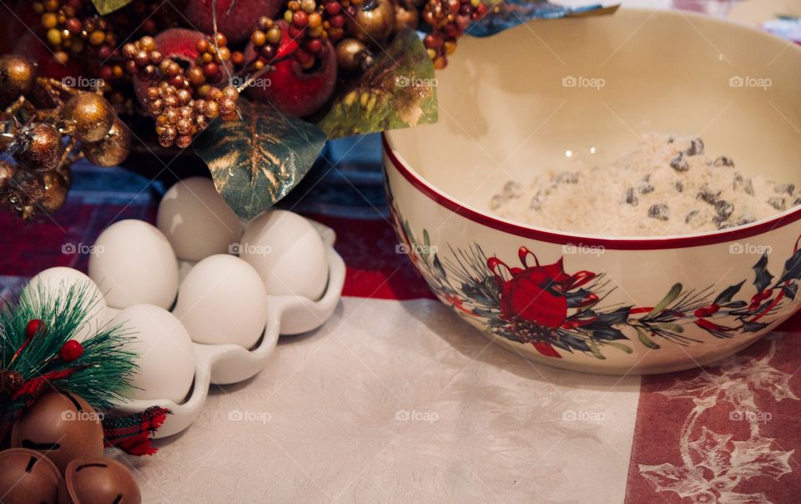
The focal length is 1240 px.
Q1. What's the as-the-crow-flies distance from the plaid ribbon located at [134, 430] to the white egg located at [158, 352]?
A1. 34 mm.

Q2. What's the as-the-crow-flies distance from the ceramic egg holder located at [241, 357] to the spot at pixel [358, 311]?
A2. 81 mm.

Q3. What's the as-the-crow-flies distance from the spot at pixel [45, 86] to the spot at pixel [732, 245]?
A3. 309 mm.

Q4. Depth of the ceramic egg holder located at [241, 357] from the viewer?
A4. 556 mm.

Q5. What's the depth to the plaid ribbon located at [134, 430]?
A5. 516 mm.

Q6. Guess how far the white egg located at [158, 352] is from the lens.
A6. 524 mm.

